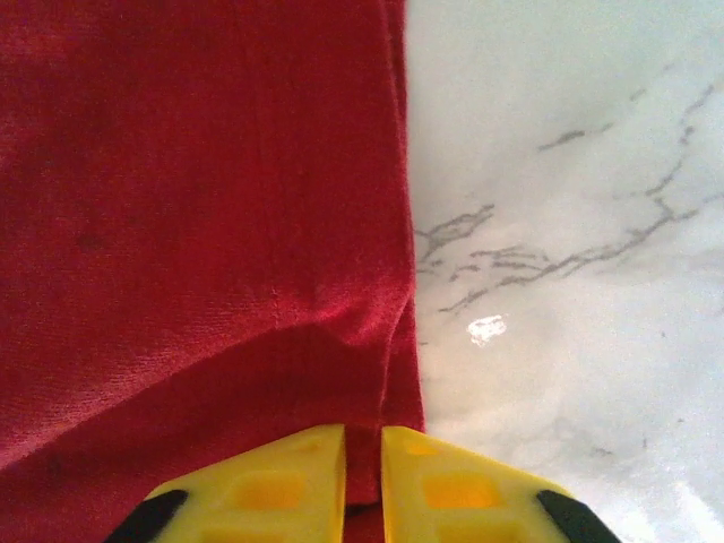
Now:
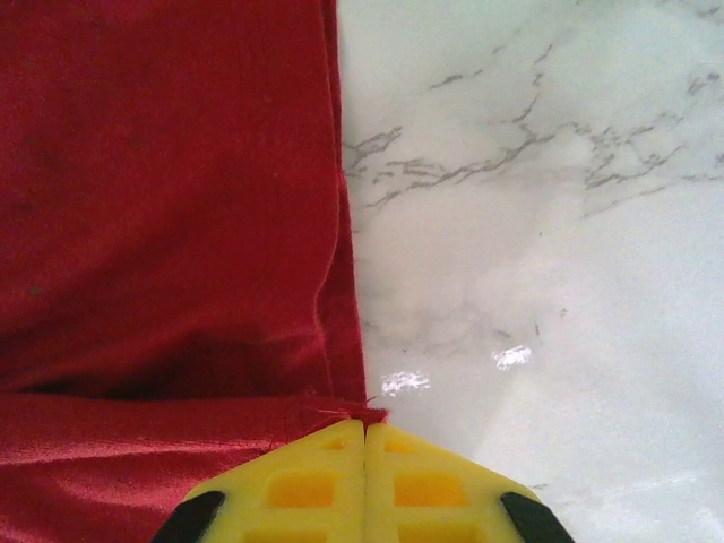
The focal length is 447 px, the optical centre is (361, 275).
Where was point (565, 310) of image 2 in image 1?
[681, 420]
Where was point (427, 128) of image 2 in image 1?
[529, 205]
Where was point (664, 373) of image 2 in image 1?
out of view
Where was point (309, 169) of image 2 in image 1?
[366, 272]
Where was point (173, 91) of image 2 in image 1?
[154, 163]
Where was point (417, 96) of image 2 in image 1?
[519, 162]
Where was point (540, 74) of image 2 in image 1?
[690, 128]
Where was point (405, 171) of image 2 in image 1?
[496, 263]
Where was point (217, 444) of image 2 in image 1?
out of view
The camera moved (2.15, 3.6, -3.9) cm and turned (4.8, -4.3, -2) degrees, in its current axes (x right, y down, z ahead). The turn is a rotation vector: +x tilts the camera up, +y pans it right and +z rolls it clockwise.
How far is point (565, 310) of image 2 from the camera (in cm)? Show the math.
In image 1: (681, 420)
Lens distortion: small
Corrected for the turn = (681, 420) rotated by (-4.8, 4.3, 2) degrees = (740, 486)
Disparity in y = 486 - 310 = 176 px
Pixels from centre = 486 - 275 = 211 px
Depth = (focal length * move down - pixels from centre * move ahead) / disparity = (447 * 3.6 - 211 * (-3.9)) / 176 = (1609.2 - (-822.9)) / 176 = 2432.1 / 176 = 13.8 cm
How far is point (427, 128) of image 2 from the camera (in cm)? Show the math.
In image 1: (529, 205)
Lens distortion: small
Corrected for the turn = (529, 205) rotated by (-4.8, 4.3, 2) degrees = (568, 248)
Disparity in x = 568 - 427 = 141 px
Pixels from centre = 568 - 361 = 207 px
Depth = (focal length * move right - pixels from centre * move ahead) / disparity = (447 * 2.15 - 207 * (-3.9)) / 141 = (961.05 - (-807.3)) / 141 = 1768.35 / 141 = 12.5 cm
